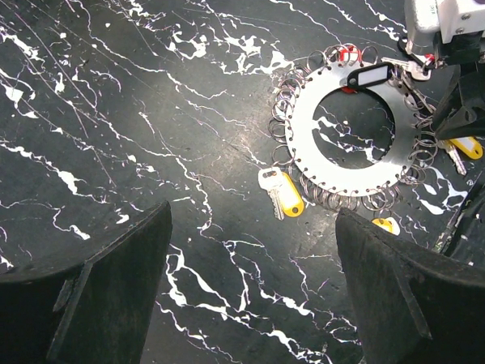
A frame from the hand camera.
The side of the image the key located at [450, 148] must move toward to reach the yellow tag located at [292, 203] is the left.
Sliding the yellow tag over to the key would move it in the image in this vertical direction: up.
